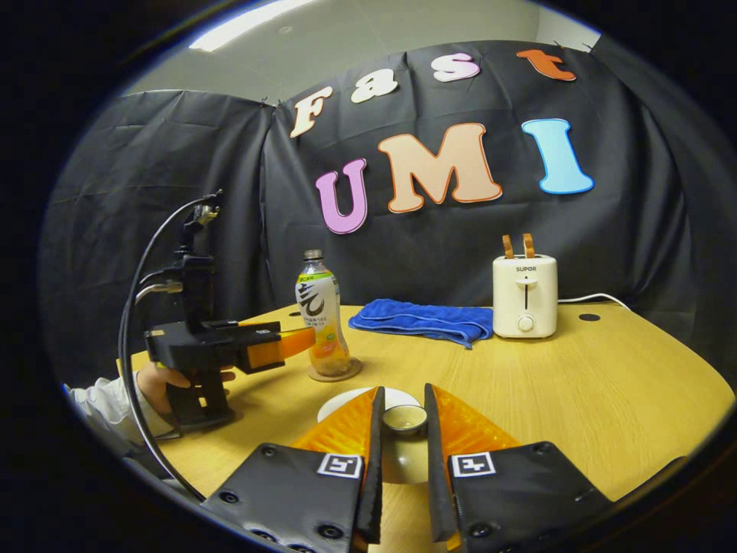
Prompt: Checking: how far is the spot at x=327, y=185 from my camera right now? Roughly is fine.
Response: 105cm.

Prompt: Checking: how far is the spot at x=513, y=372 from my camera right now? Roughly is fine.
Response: 29cm.

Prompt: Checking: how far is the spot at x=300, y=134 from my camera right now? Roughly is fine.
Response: 117cm.

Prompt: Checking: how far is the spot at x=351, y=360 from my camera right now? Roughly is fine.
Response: 42cm.

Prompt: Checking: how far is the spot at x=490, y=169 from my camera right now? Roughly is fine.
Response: 64cm.

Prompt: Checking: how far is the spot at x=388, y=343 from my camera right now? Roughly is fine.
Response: 49cm.

